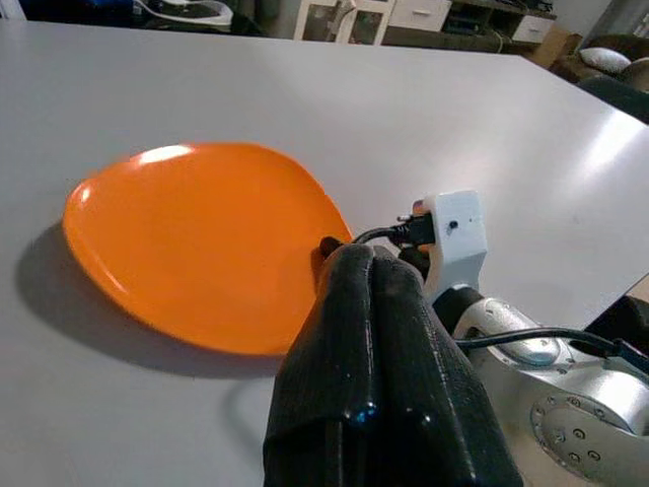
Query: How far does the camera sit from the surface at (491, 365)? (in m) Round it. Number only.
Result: 0.23
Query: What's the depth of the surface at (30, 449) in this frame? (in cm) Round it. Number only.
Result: 19
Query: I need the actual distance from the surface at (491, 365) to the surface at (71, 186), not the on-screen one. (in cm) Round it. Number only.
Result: 33
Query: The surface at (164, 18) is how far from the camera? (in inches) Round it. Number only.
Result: 27
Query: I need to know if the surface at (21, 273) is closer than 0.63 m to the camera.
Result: yes
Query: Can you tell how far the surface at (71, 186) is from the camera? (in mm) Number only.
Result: 327
